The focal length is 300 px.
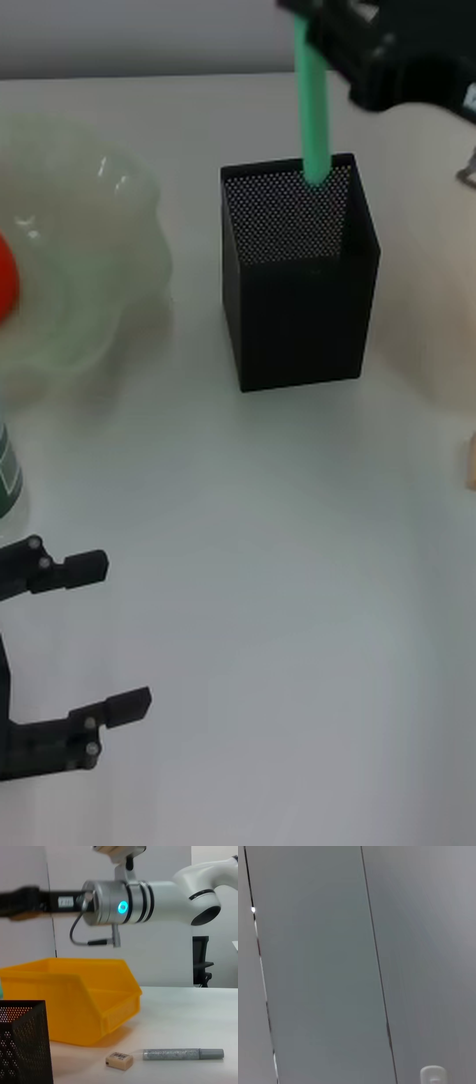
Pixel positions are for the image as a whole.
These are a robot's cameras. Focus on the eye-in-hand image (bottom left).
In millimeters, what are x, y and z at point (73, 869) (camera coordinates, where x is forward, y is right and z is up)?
(845, -125, 264)

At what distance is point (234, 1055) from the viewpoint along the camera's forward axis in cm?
42.2

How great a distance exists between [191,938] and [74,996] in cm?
44.9

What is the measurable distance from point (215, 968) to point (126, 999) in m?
2.302

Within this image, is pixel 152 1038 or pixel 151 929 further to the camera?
pixel 151 929

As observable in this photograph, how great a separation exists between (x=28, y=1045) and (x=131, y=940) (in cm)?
56.3

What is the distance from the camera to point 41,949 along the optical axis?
2.735 ft

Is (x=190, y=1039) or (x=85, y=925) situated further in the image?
(x=85, y=925)

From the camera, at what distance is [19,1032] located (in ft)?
0.988

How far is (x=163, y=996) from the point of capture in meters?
0.733

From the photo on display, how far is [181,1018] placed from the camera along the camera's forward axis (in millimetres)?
574

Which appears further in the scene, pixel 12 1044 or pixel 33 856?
pixel 33 856

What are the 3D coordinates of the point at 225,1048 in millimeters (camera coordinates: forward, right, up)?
(444, 157, -123)

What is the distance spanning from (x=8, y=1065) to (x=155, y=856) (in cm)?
64.5

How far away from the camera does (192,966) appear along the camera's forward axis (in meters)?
0.816

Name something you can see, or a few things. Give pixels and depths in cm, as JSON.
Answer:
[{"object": "bin", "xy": [70, 995], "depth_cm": 45.5}, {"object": "holder", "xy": [8, 1045], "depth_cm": 29.5}, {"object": "eraser", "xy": [119, 1060], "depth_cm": 40.4}]

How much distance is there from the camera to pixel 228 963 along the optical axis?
2611mm

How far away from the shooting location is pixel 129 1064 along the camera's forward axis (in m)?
0.405
